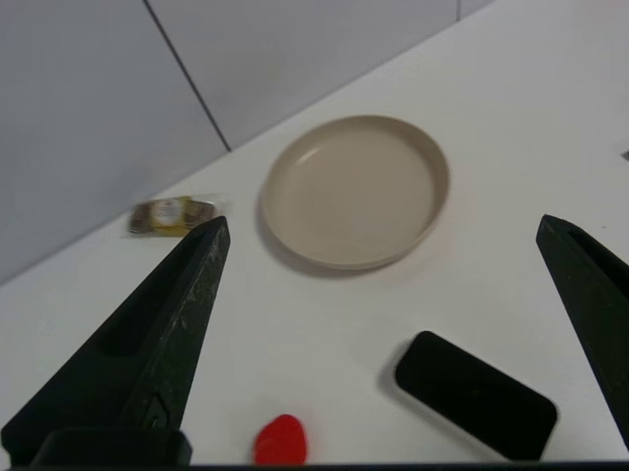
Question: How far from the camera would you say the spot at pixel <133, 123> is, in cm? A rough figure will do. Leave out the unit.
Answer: 49

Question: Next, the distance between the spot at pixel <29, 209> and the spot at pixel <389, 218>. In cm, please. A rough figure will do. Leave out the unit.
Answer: 41

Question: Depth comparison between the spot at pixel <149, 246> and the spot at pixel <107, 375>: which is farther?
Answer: spot at pixel <149, 246>

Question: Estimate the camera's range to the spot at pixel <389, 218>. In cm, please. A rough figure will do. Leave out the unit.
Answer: 46

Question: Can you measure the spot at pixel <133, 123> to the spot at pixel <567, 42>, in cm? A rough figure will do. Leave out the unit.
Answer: 57

